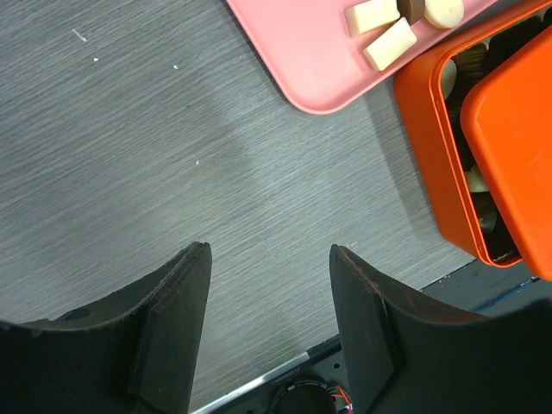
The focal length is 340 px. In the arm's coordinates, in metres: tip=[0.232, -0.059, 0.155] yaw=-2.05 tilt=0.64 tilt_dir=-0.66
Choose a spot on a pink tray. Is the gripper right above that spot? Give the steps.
Pink tray: pixel (321, 69)
Going straight down, the gripper lands at: (247, 189)
Error right in the image: about 0.059 m
Error up in the image: about 0.095 m
Image right, in the arm's axes = (cos(yaw), sin(yaw)) = (cos(-2.05), sin(-2.05)) = (-0.461, -0.887)
Image up, in the arm's axes = (-sin(yaw), cos(yaw)) = (0.887, -0.461)
Move = error right * image right + error up * image up = 0.059 * (-0.461, -0.887) + 0.095 * (0.887, -0.461) = (0.057, -0.096) m
Goal = tip + move = (0.232, -0.059) + (0.057, -0.096) = (0.289, -0.155) m
Length of the move = sqrt(0.057^2 + (-0.096)^2) = 0.112 m
Lined up (within 0.02 m)? 0.112 >= 0.02, so no
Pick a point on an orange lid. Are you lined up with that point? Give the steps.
Orange lid: pixel (506, 111)
Going straight down, the gripper lands at: (247, 189)
Error right in the image: about 0.169 m
Error up in the image: about 0.063 m
Image right, in the arm's axes = (cos(yaw), sin(yaw)) = (cos(-2.05), sin(-2.05)) = (-0.461, -0.887)
Image up, in the arm's axes = (-sin(yaw), cos(yaw)) = (0.887, -0.461)
Move = error right * image right + error up * image up = 0.169 * (-0.461, -0.887) + 0.063 * (0.887, -0.461) = (-0.022, -0.179) m
Goal = tip + move = (0.232, -0.059) + (-0.022, -0.179) = (0.210, -0.238) m
Length of the move = sqrt((-0.022)^2 + (-0.179)^2) = 0.180 m
Lined up (within 0.02 m)? 0.180 >= 0.02, so no
